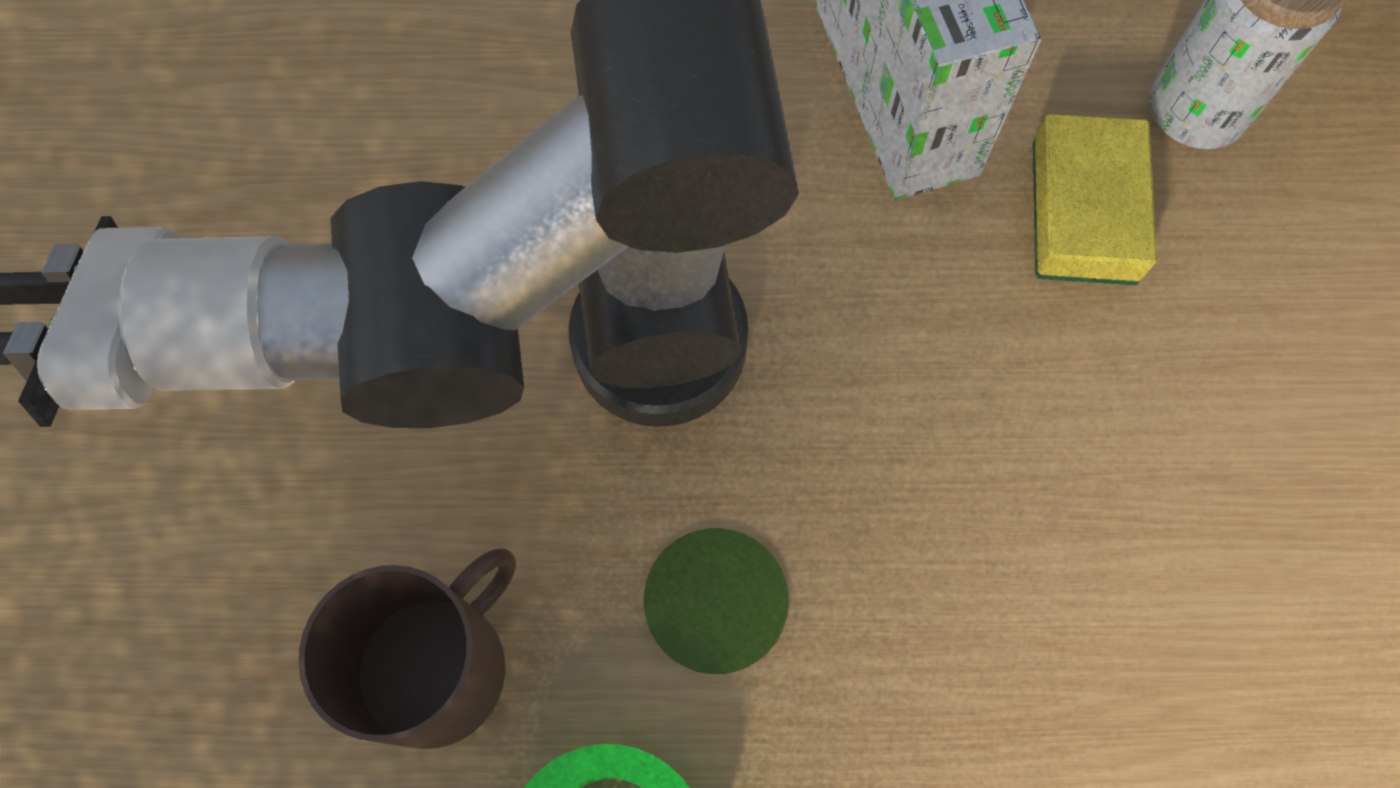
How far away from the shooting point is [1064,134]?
2.583ft

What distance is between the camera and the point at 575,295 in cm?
79.0

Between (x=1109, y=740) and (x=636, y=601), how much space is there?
0.290 meters

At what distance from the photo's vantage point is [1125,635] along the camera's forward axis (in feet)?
2.359

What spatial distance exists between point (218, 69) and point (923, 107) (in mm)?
498

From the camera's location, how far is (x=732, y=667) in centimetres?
70.9

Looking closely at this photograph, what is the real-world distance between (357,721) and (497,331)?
248 mm

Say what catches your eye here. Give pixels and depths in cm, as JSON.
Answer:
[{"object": "mug", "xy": [406, 654], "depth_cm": 71.2}]

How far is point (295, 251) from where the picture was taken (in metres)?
0.567

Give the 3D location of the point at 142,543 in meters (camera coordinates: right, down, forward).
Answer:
(-0.345, 0.092, 0.737)

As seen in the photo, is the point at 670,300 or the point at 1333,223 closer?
the point at 670,300

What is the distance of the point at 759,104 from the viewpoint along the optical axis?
1.578ft

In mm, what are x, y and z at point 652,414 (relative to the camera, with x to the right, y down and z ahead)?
(-29, 13, 733)

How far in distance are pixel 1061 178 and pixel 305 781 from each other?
1.958 ft

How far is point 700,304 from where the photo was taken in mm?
645

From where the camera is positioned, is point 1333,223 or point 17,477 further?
point 1333,223

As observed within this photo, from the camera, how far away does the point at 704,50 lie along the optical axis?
0.477 metres

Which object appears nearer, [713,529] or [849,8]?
[713,529]
